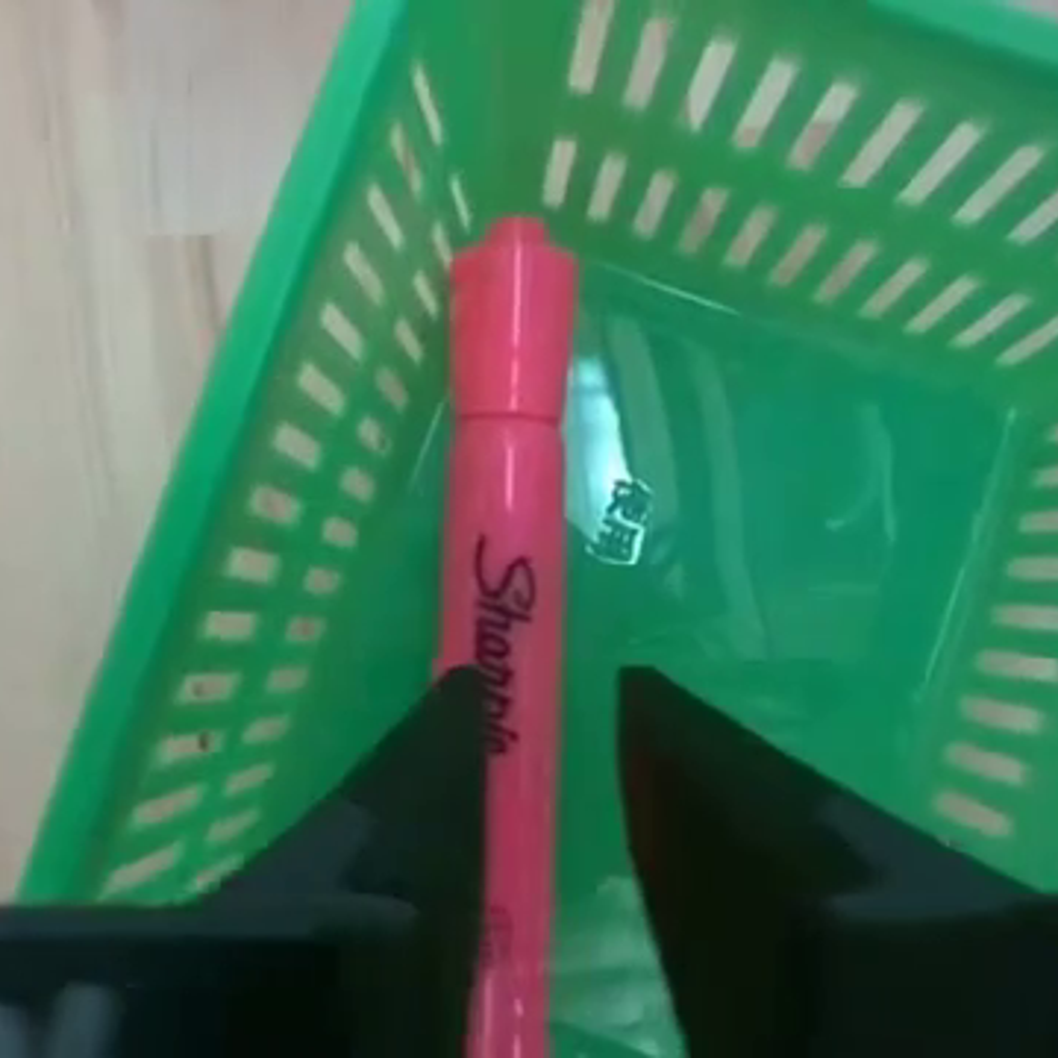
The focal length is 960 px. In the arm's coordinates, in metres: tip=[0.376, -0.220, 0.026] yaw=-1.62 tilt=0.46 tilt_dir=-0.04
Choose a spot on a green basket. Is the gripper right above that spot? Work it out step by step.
Green basket: pixel (806, 504)
Going straight down, the gripper lands at: (549, 696)
Gap right in the picture ≈ 0.042 m
Gap up in the picture ≈ 0.027 m
Picture right, in the arm's axes = (cos(yaw), sin(yaw)) = (cos(-1.62), sin(-1.62)) = (-0.049, -0.999)
Picture up, in the arm's axes = (-sin(yaw), cos(yaw)) = (0.999, -0.049)
Move = gap right × picture right + gap up × picture up = 0.042 × (-0.049, -0.999) + 0.027 × (0.999, -0.049) = (0.025, -0.043) m
Target = tip + move = (0.376, -0.220) + (0.025, -0.043) = (0.401, -0.263) m
Distance to move = √(0.025² + (-0.043)²) = 0.050 m
Lined up (within 0.02 m)? 0.050 ≥ 0.02, so no
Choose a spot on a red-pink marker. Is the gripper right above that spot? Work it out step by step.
Red-pink marker: pixel (504, 559)
Going straight down, the gripper lands at: (549, 696)
Gap right in the picture ≈ -0.006 m
Gap up in the picture ≈ 0.015 m
Picture right, in the arm's axes = (cos(yaw), sin(yaw)) = (cos(-1.62), sin(-1.62)) = (-0.049, -0.999)
Picture up, in the arm's axes = (-sin(yaw), cos(yaw)) = (0.999, -0.049)
Move = gap right × picture right + gap up × picture up = -0.006 × (-0.049, -0.999) + 0.015 × (0.999, -0.049) = (0.015, 0.005) m
Target = tip + move = (0.376, -0.220) + (0.015, 0.005) = (0.391, -0.215) m
Distance to move = √(0.015² + 0.005²) = 0.016 m
Lined up (within 0.02 m)? 0.016 < 0.02, so yes
